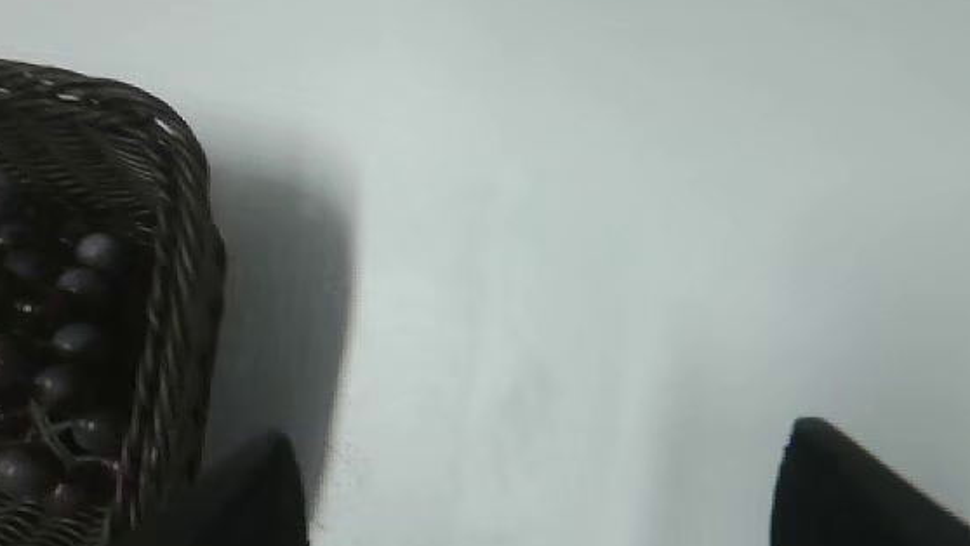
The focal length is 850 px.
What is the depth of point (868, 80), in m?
0.347
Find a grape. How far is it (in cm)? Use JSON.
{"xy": [26, 472], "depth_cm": 32.1}
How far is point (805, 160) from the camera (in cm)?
34.8
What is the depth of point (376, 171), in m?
0.361
